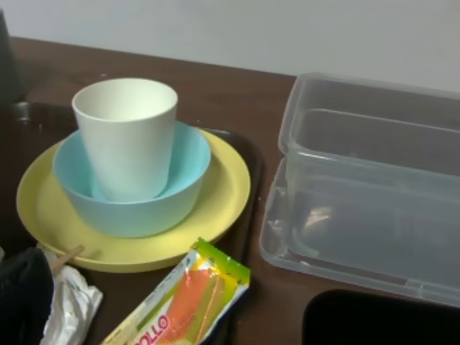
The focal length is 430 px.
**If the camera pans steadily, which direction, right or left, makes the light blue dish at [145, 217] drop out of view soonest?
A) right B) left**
A) right

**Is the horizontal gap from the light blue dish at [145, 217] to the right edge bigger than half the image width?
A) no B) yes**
B) yes

